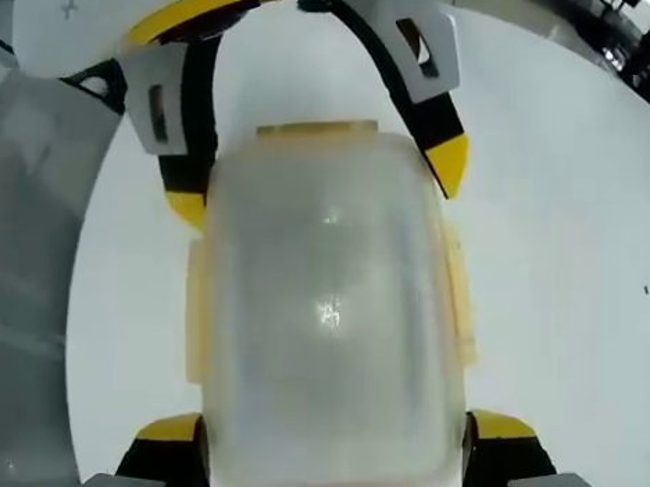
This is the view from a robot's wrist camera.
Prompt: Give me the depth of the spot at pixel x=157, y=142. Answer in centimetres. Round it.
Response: Roughly 11 centimetres from the viewpoint.

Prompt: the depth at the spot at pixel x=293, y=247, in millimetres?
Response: It's about 132 millimetres away.

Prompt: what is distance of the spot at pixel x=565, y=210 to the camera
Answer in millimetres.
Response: The spot at pixel x=565, y=210 sits about 205 millimetres away.

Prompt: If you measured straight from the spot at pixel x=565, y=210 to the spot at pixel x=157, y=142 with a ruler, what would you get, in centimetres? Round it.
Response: approx 31 centimetres

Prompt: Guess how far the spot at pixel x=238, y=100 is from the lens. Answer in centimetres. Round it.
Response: Estimated at 25 centimetres.

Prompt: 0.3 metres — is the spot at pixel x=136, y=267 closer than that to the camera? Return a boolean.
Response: true

